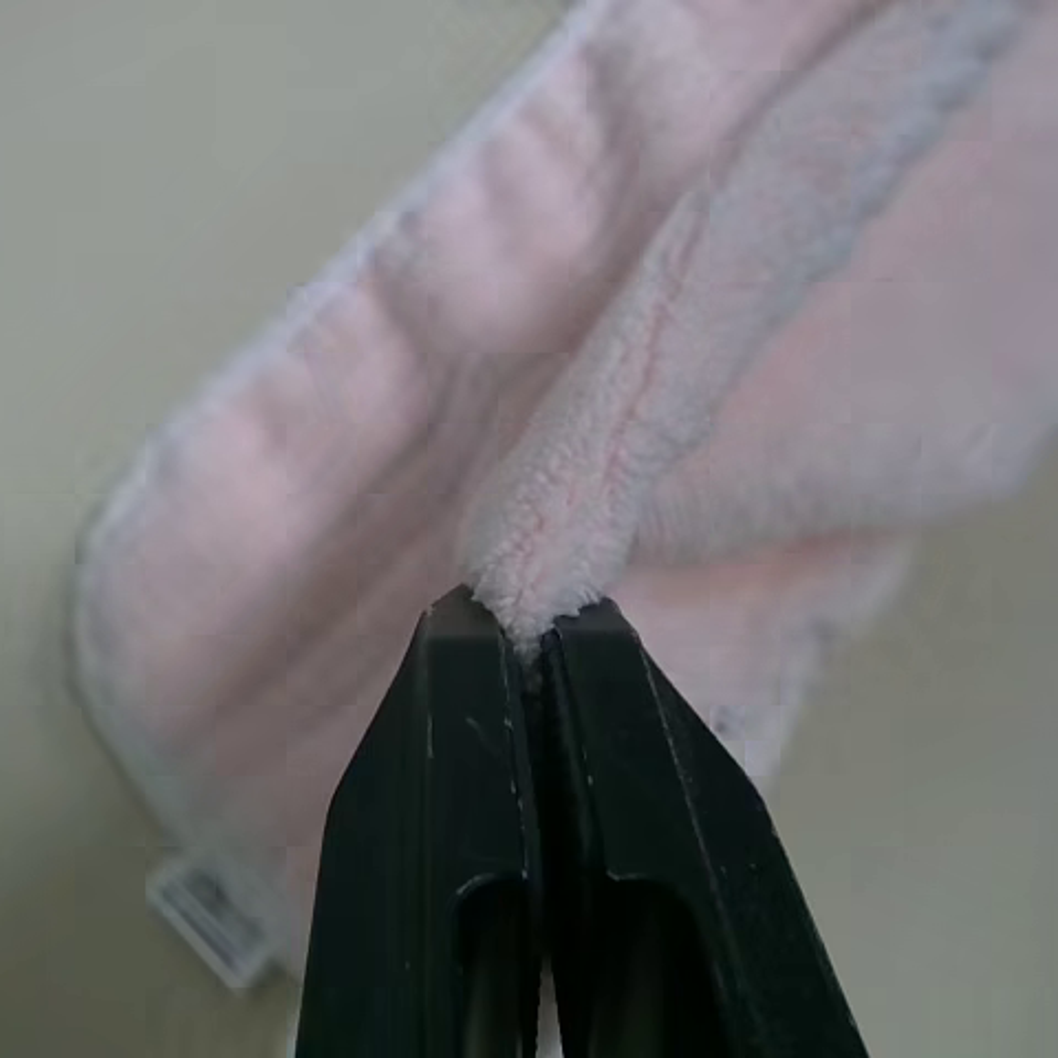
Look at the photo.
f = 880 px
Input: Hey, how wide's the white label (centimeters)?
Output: 1.3
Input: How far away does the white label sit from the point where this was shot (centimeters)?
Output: 14.2
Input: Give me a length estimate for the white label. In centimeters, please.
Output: 2.3
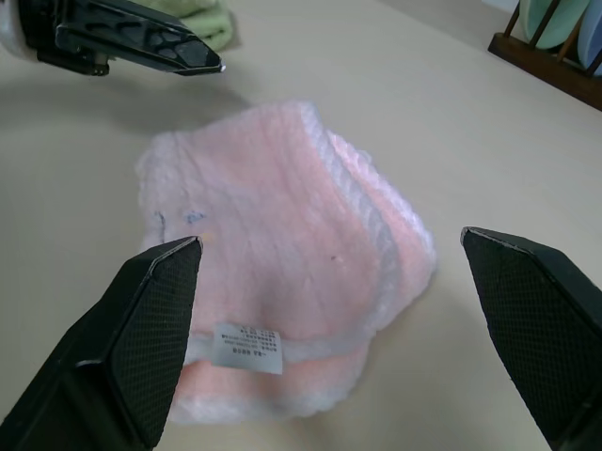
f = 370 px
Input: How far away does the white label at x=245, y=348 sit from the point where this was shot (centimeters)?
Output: 16.2
